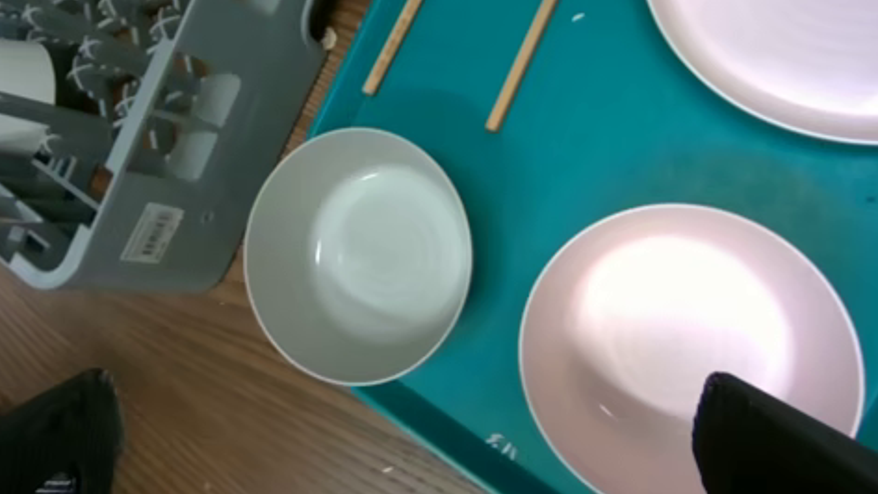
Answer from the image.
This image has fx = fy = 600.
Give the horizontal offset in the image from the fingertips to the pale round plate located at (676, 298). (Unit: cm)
right by 11.7 cm
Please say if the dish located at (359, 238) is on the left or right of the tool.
left
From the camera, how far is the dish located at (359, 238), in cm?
33.1 cm
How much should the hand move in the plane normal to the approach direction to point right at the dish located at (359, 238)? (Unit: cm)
left by 2.7 cm and down by 9.4 cm
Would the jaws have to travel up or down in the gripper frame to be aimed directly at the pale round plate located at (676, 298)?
down
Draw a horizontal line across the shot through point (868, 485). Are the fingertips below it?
no
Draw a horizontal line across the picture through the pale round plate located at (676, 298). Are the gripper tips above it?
no
